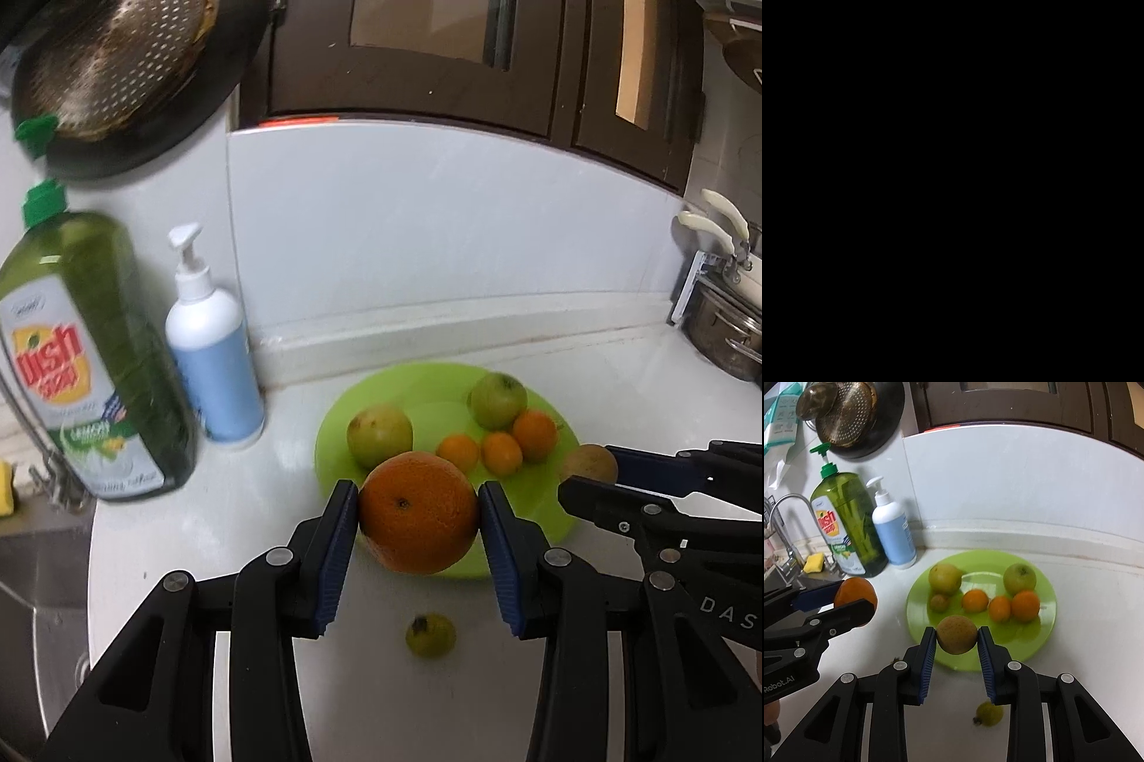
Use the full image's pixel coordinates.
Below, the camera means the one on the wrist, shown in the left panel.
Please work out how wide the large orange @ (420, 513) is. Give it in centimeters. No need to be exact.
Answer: 4
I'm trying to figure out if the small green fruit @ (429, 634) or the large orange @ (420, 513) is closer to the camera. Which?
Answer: large orange
